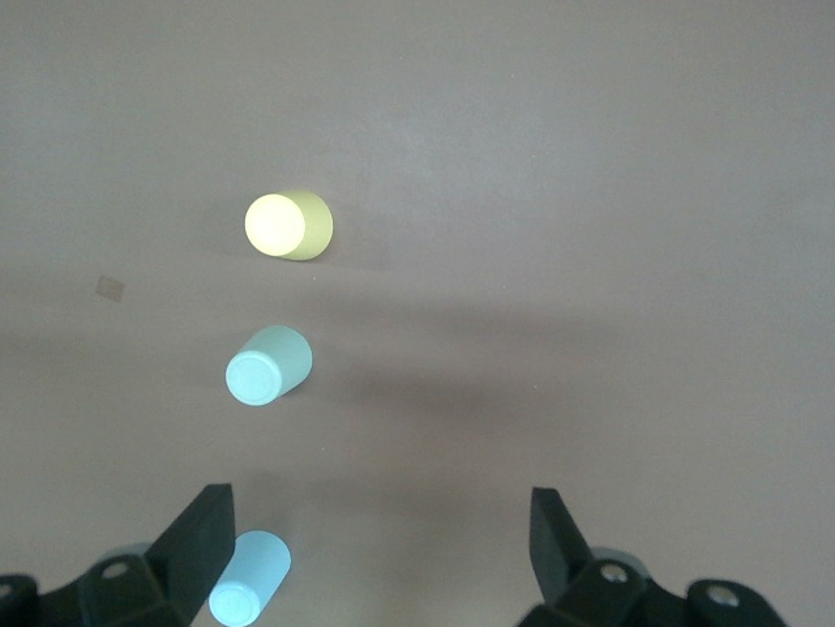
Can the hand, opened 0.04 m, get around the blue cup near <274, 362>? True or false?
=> false
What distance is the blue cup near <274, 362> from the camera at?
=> 492 mm
